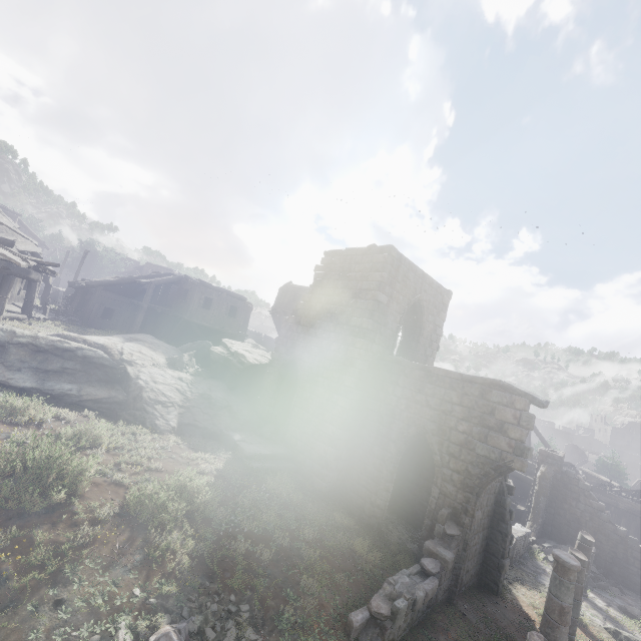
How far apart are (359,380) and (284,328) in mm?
5752

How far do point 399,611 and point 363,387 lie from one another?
24.1ft

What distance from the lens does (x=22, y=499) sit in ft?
21.1

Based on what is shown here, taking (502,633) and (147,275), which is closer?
(502,633)

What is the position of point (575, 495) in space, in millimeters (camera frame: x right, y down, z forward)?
(15894, 10898, 19984)

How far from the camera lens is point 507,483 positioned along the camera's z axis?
12227 mm

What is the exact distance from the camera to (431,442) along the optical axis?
439 inches

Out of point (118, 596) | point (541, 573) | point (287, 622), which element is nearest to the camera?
point (118, 596)

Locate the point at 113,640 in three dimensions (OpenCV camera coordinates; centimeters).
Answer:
(-326, 505, 506)

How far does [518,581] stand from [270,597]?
1323 cm

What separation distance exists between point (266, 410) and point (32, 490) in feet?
33.6

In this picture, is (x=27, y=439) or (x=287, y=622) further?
(x=27, y=439)

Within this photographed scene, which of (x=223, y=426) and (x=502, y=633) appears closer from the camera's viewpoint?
(x=502, y=633)

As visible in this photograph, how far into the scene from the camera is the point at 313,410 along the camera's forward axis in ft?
46.0

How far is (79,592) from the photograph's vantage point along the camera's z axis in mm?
5461

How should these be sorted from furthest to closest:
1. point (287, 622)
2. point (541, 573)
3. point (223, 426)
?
point (541, 573)
point (223, 426)
point (287, 622)

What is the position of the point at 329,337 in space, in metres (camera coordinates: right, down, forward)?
(0.39, 0.76, 14.67)

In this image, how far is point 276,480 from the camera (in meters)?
11.5

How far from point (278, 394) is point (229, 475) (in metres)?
5.94

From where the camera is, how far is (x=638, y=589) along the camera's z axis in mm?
17359

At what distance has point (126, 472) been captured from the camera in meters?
8.74

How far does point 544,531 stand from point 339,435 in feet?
58.0

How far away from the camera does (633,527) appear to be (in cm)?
2214
